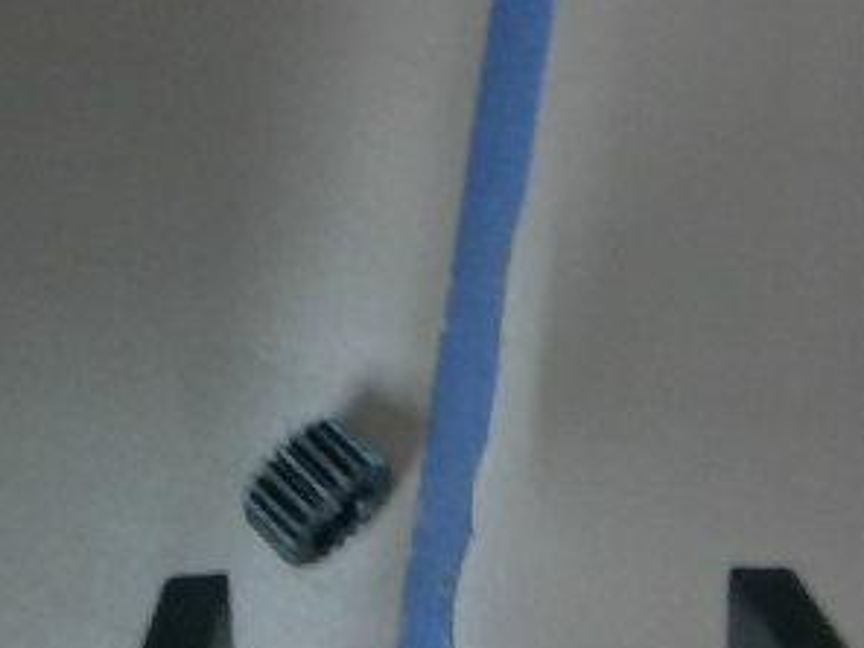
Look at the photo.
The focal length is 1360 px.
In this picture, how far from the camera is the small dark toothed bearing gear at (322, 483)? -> The camera is 22.2 cm from the small dark toothed bearing gear at (322, 483).
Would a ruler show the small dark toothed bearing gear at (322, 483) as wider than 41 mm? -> no
